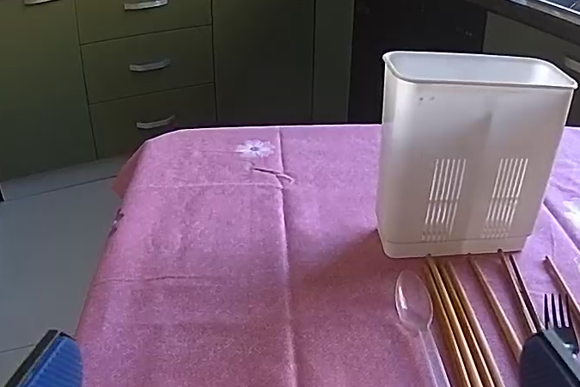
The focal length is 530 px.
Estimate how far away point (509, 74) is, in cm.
39.7
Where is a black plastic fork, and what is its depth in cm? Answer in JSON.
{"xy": [553, 308], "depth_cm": 36.9}
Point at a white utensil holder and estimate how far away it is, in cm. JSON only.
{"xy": [473, 125], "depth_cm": 35.9}
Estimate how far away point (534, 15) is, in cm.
98.9
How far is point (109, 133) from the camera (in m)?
1.825
